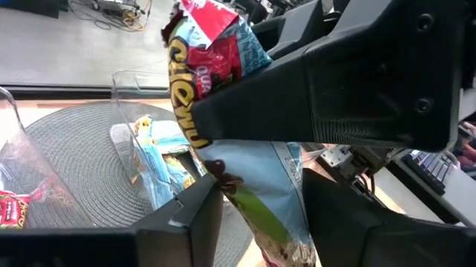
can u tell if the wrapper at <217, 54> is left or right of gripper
left
